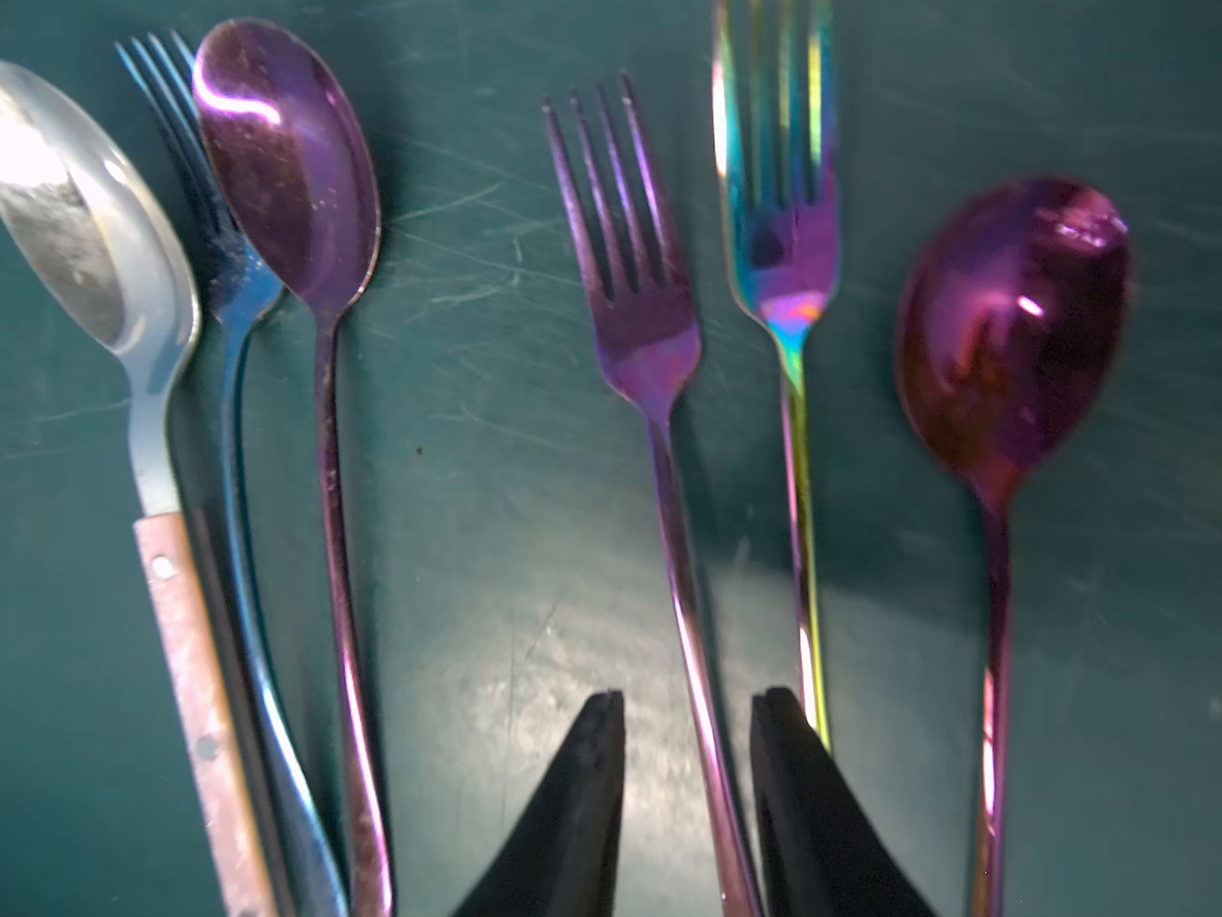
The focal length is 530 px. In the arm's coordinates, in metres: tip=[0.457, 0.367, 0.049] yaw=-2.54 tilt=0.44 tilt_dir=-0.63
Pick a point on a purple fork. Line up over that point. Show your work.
Purple fork: pixel (645, 324)
Where the gripper would land: (718, 661)
Gap right in the picture ~ -0.016 m
Gap up in the picture ~ 0.073 m
Picture right, in the arm's axes = (cos(yaw), sin(yaw)) = (cos(-2.54), sin(-2.54)) = (-0.824, -0.566)
Picture up, in the arm's axes = (-sin(yaw), cos(yaw)) = (0.566, -0.824)
Move = gap right * picture right + gap up * picture up = -0.016 * (-0.824, -0.566) + 0.073 * (0.566, -0.824) = (0.055, -0.051) m
Goal = tip + move = (0.457, 0.367) + (0.055, -0.051) = (0.512, 0.316) m
Length of the move = sqrt(0.055**2 + (-0.051)**2) = 0.075 m
Lined up before moving (within 0.02 m)? 0.075 >= 0.02, so no
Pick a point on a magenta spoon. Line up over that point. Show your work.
Magenta spoon: pixel (1012, 331)
Where the gripper would land: (718, 661)
Gap right in the picture ~ 0.052 m
Gap up in the picture ~ 0.069 m
Picture right, in the arm's axes = (cos(yaw), sin(yaw)) = (cos(-2.54), sin(-2.54)) = (-0.824, -0.566)
Picture up, in the arm's axes = (-sin(yaw), cos(yaw)) = (0.566, -0.824)
Move = gap right * picture right + gap up * picture up = 0.052 * (-0.824, -0.566) + 0.069 * (0.566, -0.824) = (-0.004, -0.086) m
Goal = tip + move = (0.457, 0.367) + (-0.004, -0.086) = (0.453, 0.281) m
Length of the move = sqrt((-0.004)**2 + (-0.086)**2) = 0.086 m
Lined up before moving (within 0.02 m)? 0.086 >= 0.02, so no
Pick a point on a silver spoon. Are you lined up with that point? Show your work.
Silver spoon: pixel (77, 206)
Where the gripper would land: (718, 661)
Gap right in the picture ~ -0.143 m
Gap up in the picture ~ 0.098 m
Picture right, in the arm's axes = (cos(yaw), sin(yaw)) = (cos(-2.54), sin(-2.54)) = (-0.824, -0.566)
Picture up, in the arm's axes = (-sin(yaw), cos(yaw)) = (0.566, -0.824)
Move = gap right * picture right + gap up * picture up = -0.143 * (-0.824, -0.566) + 0.098 * (0.566, -0.824) = (0.173, 0.000) m
Goal = tip + move = (0.457, 0.367) + (0.173, 0.000) = (0.630, 0.367) m
Length of the move = sqrt(0.173**2 + 0.000**2) = 0.173 m
Lined up (within 0.02 m)? 0.173 >= 0.02, so no
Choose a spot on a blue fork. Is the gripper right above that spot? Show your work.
Blue fork: pixel (236, 282)
Where the gripper would land: (718, 661)
Gap right in the picture ~ -0.119 m
Gap up in the picture ~ 0.085 m
Picture right, in the arm's axes = (cos(yaw), sin(yaw)) = (cos(-2.54), sin(-2.54)) = (-0.824, -0.566)
Picture up, in the arm's axes = (-sin(yaw), cos(yaw)) = (0.566, -0.824)
Move = gap right * picture right + gap up * picture up = -0.119 * (-0.824, -0.566) + 0.085 * (0.566, -0.824) = (0.146, -0.003) m
Goal = tip + move = (0.457, 0.367) + (0.146, -0.003) = (0.603, 0.364) m
Length of the move = sqrt(0.146**2 + (-0.003)**2) = 0.146 m
Lined up (within 0.02 m)? 0.146 >= 0.02, so no
